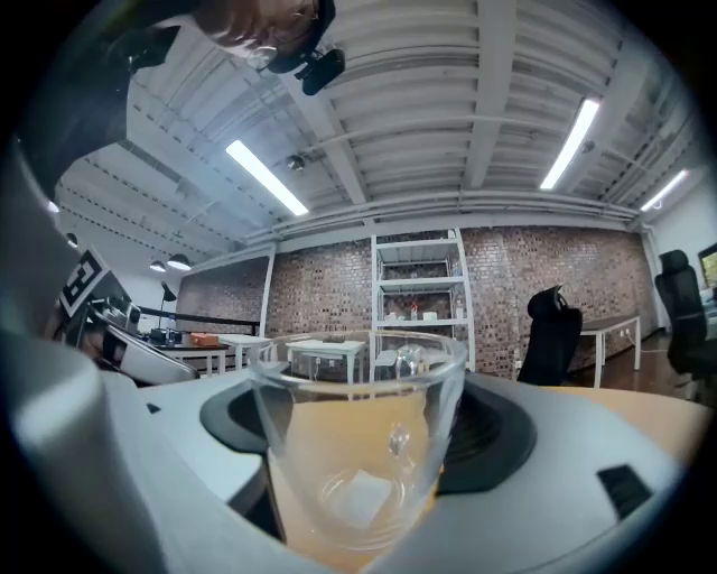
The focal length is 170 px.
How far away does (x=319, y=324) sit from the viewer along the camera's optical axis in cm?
265.2

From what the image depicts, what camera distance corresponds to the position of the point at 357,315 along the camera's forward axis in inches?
98.14

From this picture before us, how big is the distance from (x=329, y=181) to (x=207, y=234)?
3.523 m

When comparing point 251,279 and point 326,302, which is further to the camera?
point 251,279

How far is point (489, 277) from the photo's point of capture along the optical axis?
2038 mm

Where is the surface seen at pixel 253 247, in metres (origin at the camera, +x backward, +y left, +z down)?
(-3.516, 2.371, -0.858)

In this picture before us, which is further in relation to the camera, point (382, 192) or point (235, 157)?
point (382, 192)

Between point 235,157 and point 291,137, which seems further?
point 291,137

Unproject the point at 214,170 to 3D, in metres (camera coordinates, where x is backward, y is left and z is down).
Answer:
(-1.793, 2.115, -1.688)

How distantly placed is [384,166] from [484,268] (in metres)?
1.993

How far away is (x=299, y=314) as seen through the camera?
282.1 cm

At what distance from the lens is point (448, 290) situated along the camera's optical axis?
214.2cm

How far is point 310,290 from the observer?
286.8 centimetres

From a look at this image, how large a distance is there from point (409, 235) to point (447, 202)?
764mm

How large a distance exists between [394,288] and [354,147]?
1.813m

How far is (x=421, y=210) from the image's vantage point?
7.462ft

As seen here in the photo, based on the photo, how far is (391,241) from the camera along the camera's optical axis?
2651mm
